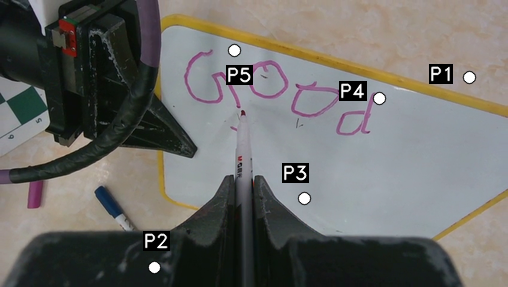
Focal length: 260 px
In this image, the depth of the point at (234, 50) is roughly 16.9 cm.
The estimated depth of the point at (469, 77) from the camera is 36.1 cm.
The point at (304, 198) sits 26.1 cm from the camera.
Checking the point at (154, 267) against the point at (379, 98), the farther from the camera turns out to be the point at (379, 98).
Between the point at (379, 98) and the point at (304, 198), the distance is 12.6 cm.
